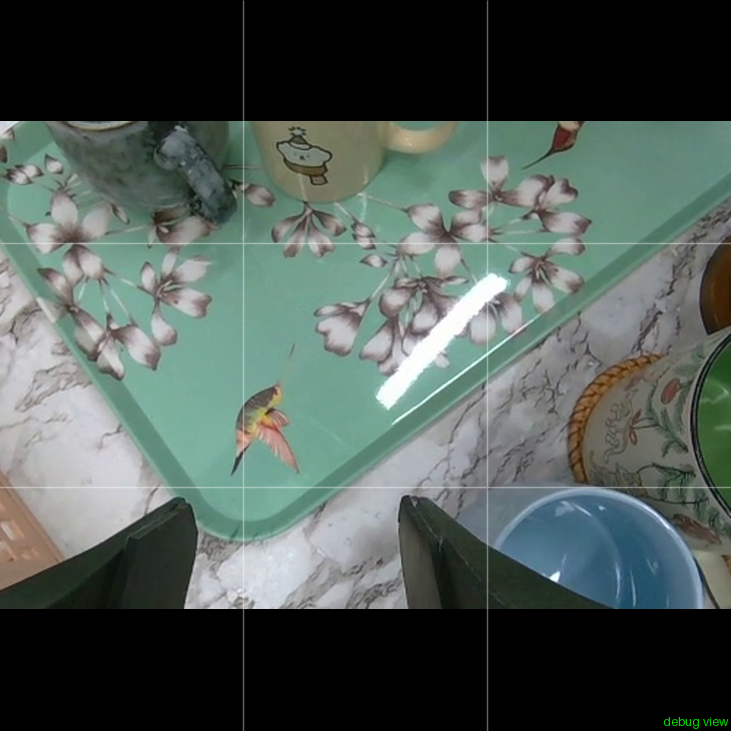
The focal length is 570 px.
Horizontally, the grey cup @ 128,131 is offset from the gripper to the left.
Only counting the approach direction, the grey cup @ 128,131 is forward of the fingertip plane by 21.2 cm.
